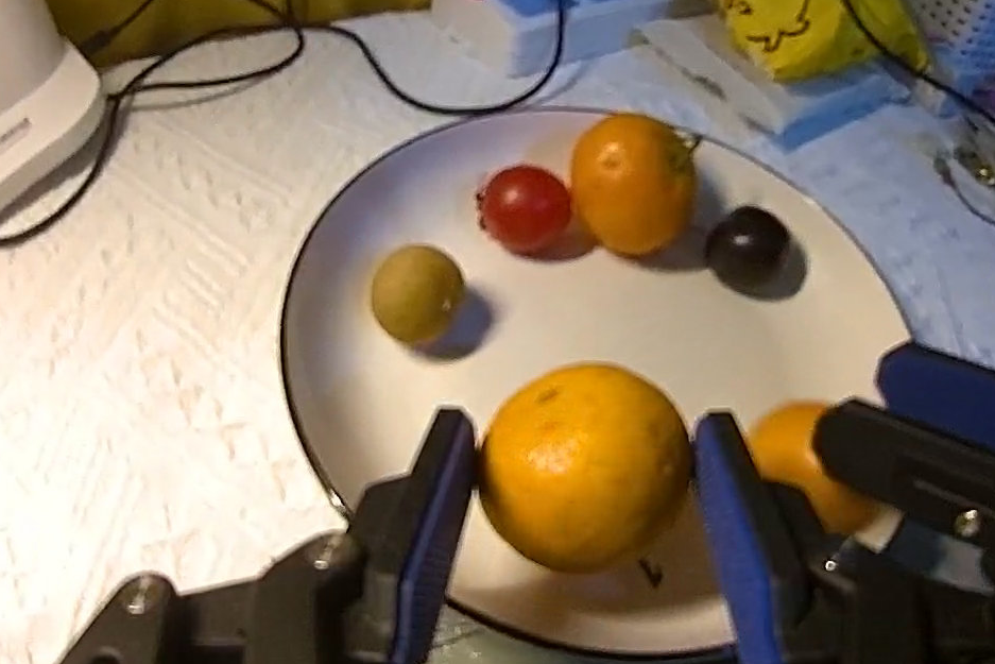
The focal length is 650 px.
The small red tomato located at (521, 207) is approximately 2.8 centimetres in width.
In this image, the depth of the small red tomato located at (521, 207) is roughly 19.3 centimetres.
